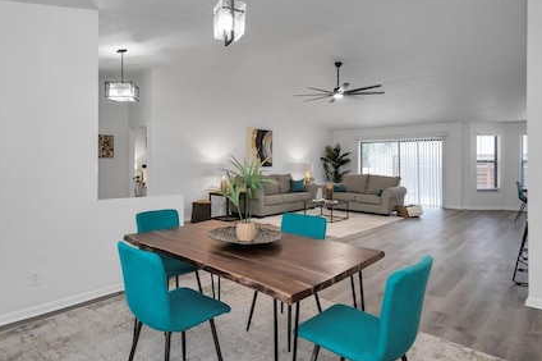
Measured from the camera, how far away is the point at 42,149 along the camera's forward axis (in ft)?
8.58

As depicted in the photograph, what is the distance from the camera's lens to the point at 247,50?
4.99m

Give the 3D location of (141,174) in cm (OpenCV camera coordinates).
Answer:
(-301, -13, 763)

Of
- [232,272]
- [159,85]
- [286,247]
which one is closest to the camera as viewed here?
[232,272]

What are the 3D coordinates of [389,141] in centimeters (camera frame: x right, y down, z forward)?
(329, -112, 1035)

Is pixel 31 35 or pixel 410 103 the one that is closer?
pixel 31 35

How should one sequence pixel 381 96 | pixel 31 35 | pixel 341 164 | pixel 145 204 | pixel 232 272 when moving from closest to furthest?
1. pixel 232 272
2. pixel 31 35
3. pixel 145 204
4. pixel 381 96
5. pixel 341 164

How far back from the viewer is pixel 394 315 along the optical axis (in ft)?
4.53

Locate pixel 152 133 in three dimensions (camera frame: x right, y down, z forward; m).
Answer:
(-2.16, -0.84, 6.03)

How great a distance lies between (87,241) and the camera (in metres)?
2.91

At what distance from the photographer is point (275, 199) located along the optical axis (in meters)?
7.76

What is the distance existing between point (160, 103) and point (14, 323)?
4428mm

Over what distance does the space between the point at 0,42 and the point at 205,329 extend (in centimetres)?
264

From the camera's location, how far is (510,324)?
2809 millimetres

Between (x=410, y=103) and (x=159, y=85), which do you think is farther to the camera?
(x=410, y=103)

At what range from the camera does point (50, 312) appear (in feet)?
8.68

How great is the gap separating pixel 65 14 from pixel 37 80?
25.0 inches

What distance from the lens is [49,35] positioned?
2.63 meters

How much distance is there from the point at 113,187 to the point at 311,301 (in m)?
5.14

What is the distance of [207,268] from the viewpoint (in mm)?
1655

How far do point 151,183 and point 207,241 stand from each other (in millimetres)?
4332

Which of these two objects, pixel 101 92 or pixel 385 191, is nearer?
pixel 101 92

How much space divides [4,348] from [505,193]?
10.4 metres
